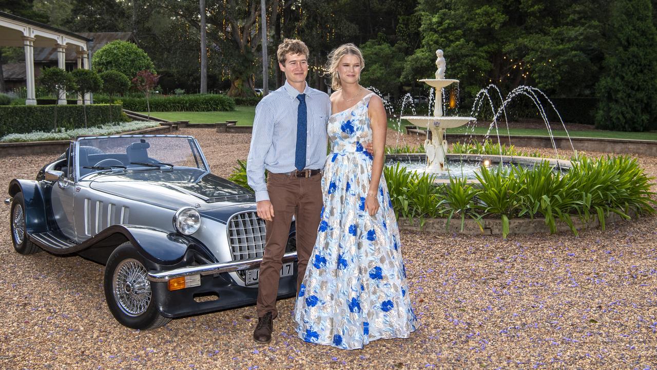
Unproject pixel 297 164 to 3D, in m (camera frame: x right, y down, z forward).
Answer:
(-0.21, -0.14, 3.63)

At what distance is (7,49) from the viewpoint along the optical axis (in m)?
45.8

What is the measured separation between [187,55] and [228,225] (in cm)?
4375

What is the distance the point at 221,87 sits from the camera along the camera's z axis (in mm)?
50812

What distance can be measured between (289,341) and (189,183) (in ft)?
6.19

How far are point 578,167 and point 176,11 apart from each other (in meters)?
39.8

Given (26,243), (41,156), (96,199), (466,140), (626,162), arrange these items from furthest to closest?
(466,140) > (41,156) > (626,162) > (26,243) > (96,199)

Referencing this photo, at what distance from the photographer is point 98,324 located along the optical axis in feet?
13.6

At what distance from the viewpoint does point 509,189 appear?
690cm

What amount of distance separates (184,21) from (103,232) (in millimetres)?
45767

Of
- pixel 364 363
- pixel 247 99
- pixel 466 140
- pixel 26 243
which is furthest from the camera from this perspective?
pixel 247 99

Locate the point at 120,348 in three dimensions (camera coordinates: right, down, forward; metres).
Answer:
(-1.46, 1.15, 3.71)

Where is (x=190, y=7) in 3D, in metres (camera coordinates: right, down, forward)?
(-10.73, -13.76, 41.16)

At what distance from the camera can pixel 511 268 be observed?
555cm

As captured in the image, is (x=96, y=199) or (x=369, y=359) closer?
(x=369, y=359)

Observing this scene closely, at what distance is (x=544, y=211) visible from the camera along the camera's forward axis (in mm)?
6832

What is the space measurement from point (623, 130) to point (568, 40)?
16.7 feet

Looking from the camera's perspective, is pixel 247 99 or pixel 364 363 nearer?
pixel 364 363

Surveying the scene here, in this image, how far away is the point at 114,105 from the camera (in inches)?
924

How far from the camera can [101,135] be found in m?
5.16

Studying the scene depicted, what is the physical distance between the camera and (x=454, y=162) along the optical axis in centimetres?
1219

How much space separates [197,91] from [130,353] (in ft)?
152

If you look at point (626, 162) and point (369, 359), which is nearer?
point (369, 359)
